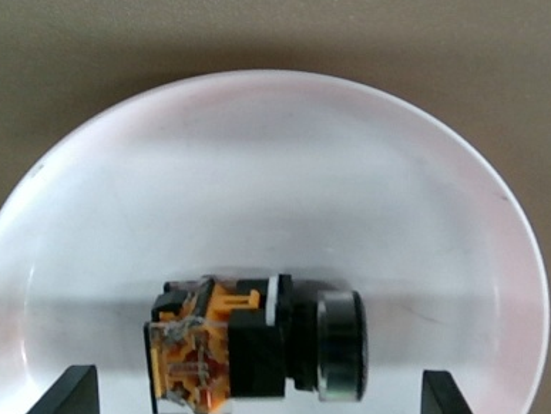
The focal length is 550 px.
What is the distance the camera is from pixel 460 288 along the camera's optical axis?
189mm

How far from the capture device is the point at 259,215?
0.182m

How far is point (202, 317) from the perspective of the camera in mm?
166

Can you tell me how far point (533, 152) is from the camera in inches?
7.06

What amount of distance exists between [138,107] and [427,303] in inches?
4.60

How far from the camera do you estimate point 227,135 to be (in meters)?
0.171

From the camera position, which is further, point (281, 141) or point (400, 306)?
point (400, 306)

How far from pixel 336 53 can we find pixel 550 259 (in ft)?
0.348

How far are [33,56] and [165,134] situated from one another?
4.6 centimetres

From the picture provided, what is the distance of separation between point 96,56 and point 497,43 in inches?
4.89

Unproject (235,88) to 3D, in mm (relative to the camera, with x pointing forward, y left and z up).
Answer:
(163, 12, 35)

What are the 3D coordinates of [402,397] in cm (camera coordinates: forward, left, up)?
(20.6, -4.7, -7.1)

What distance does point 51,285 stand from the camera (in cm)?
18.7

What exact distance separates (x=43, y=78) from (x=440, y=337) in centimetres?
15.8

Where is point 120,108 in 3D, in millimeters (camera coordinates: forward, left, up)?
(159, 44, 28)

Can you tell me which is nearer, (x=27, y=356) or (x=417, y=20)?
(x=417, y=20)

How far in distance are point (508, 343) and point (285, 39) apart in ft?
0.422

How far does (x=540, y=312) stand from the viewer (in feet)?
0.592

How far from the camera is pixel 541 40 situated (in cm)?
16.7

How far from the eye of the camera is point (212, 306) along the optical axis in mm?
174

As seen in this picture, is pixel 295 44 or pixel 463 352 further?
pixel 463 352
